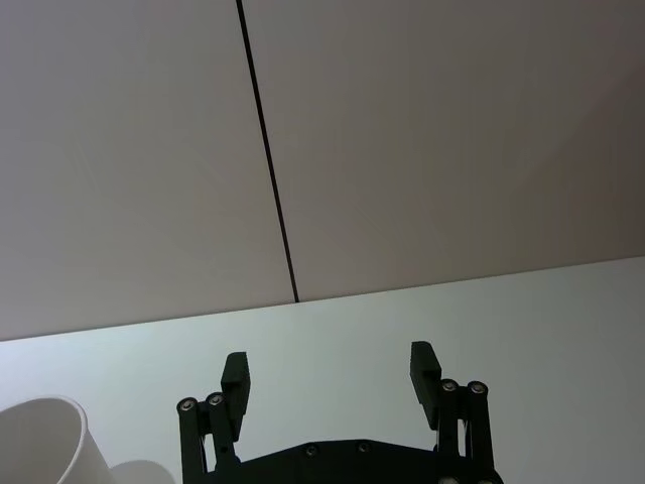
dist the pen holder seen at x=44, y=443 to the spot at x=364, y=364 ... 26.5 cm
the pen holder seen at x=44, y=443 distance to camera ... 26.2 cm
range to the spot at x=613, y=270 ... 46.5 cm
